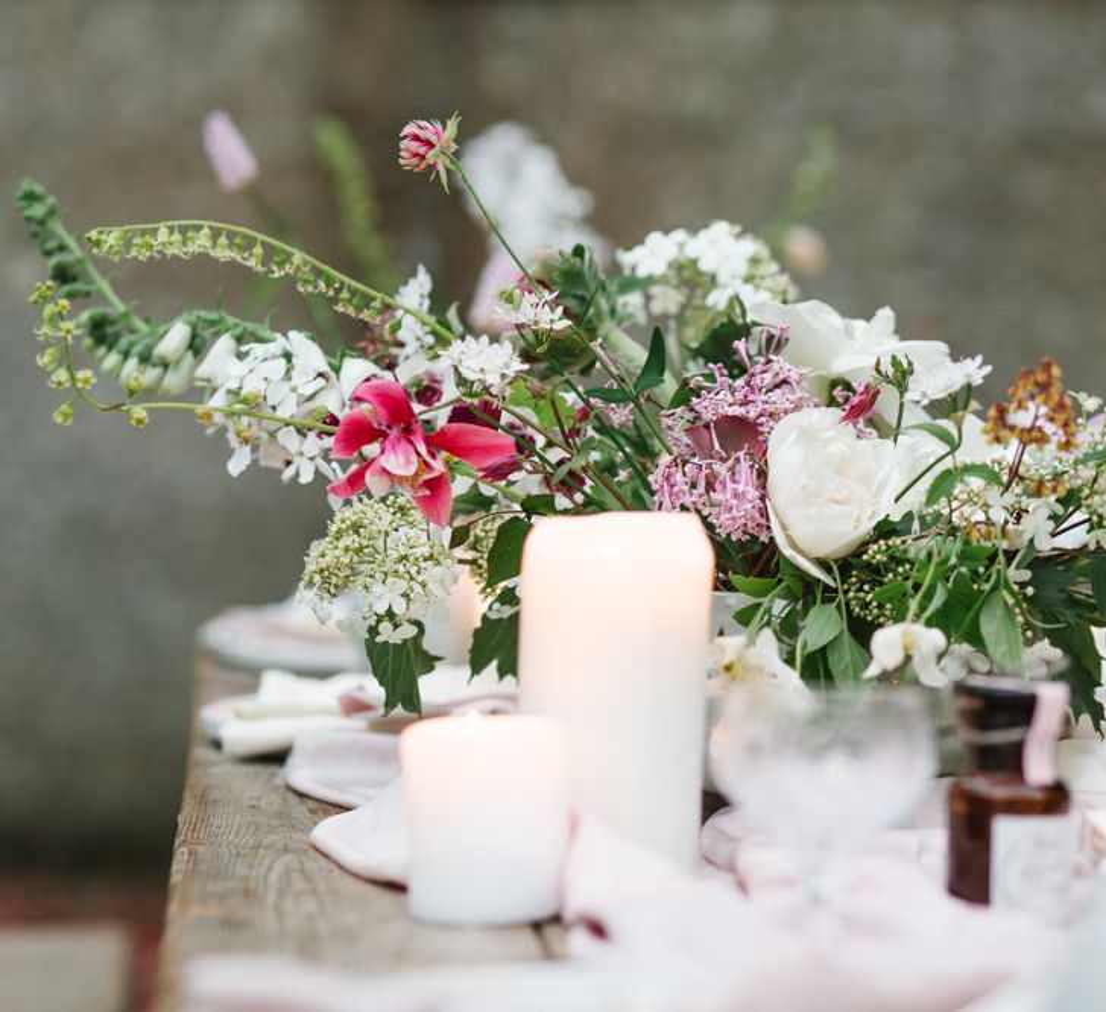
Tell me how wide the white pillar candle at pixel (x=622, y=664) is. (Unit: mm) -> 77
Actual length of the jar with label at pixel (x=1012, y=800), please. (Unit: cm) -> 9.0
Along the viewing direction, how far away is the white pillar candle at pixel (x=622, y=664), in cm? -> 94.2
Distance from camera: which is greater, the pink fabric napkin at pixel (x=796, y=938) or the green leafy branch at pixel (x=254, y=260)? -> green leafy branch
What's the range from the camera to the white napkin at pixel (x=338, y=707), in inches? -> 54.9
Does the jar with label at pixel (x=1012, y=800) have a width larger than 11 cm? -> No
